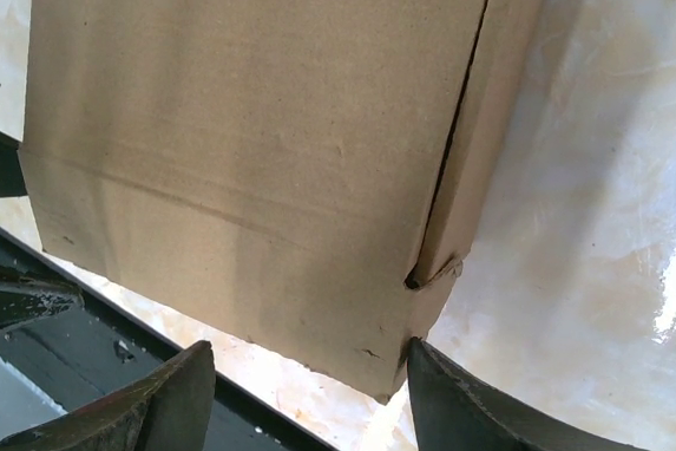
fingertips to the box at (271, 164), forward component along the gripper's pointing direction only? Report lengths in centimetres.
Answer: 3.9 centimetres.
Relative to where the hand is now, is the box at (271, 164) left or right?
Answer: Left.
